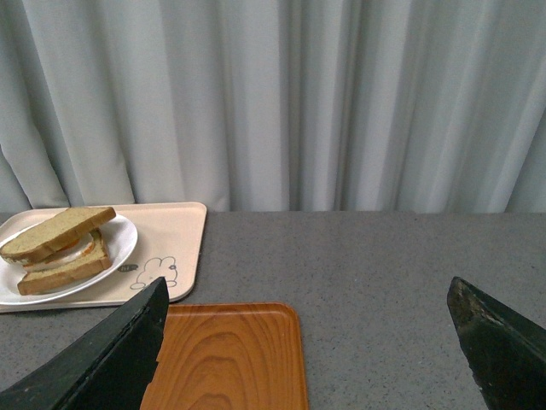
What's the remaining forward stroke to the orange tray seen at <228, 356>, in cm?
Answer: around 18.1 centimetres
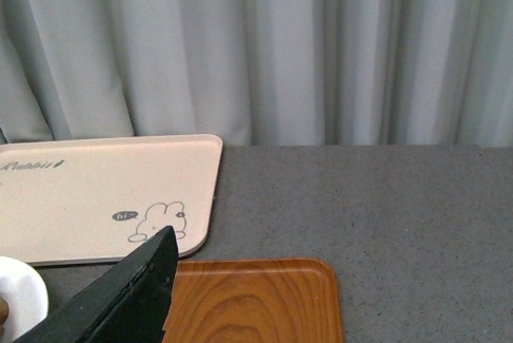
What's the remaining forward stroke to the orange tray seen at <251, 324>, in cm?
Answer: around 18.2 centimetres
